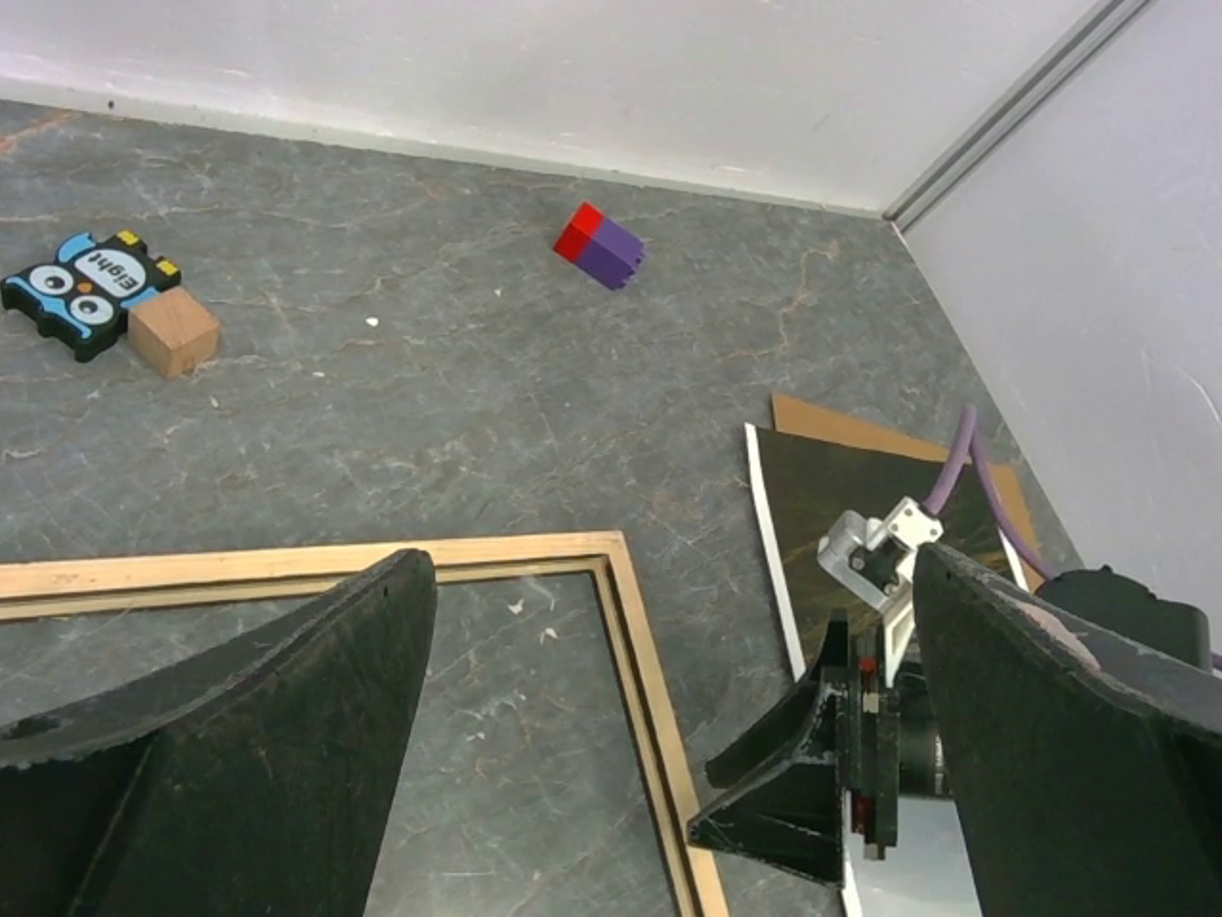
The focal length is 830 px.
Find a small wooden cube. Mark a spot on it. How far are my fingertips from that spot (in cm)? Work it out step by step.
Where the fingertips would meet: at (670, 564), depth: about 14.9 cm
Small wooden cube: at (170, 323), depth: about 41.9 cm
Ahead = object depth - fingertip depth = 41.9 - 14.9 = 27.0 cm
Right of the fingertips: about -25.9 cm
Down from the fingertips: about -8.9 cm
Straight-line distance = sqrt(ahead^2 + right^2 + down^2) = sqrt(27.0^2 + (-25.9)^2 + (-8.9)^2) = 38.5 cm
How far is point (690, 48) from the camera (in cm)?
65.4
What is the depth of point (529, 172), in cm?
66.3
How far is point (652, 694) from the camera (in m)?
0.48
